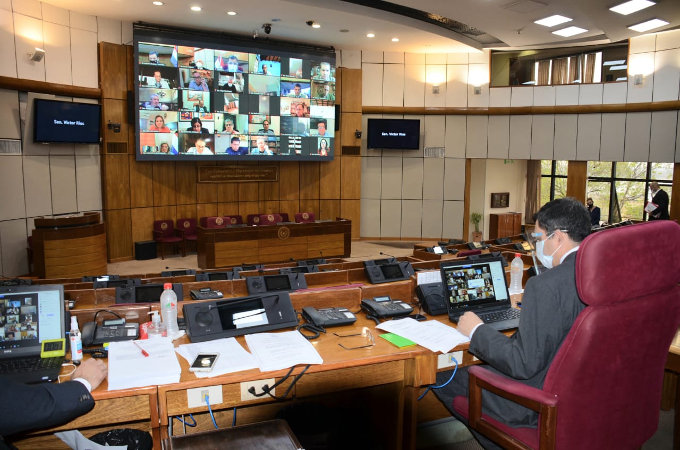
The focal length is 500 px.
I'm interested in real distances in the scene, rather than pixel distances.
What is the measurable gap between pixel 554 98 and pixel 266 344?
394 inches

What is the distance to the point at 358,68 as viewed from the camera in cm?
1108

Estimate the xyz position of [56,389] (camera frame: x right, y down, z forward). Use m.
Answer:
(-1.04, 0.60, 1.84)

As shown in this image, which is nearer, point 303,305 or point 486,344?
point 486,344

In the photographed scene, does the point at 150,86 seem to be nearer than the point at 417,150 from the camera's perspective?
Yes

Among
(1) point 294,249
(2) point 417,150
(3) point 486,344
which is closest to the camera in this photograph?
(3) point 486,344

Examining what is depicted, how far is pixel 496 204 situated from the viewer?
13297 mm

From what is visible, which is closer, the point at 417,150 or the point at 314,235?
the point at 314,235

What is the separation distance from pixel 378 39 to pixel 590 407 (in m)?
9.24

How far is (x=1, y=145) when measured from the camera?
7.47 meters

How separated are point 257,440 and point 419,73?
10561 mm

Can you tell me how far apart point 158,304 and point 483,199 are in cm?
1133

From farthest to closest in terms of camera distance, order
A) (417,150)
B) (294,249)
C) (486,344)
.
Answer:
(417,150) → (294,249) → (486,344)

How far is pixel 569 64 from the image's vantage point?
10.6 m

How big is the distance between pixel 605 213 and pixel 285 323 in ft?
40.1

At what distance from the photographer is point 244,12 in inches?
324

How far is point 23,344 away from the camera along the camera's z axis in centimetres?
231

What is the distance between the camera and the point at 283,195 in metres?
10.8

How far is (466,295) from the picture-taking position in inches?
119

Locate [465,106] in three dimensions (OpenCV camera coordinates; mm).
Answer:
(2791, -2643, 11141)

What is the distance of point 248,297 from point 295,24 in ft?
24.2

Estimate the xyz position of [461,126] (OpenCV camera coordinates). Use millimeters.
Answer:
(2741, -2231, 11273)

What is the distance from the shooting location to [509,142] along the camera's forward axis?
11.1 meters
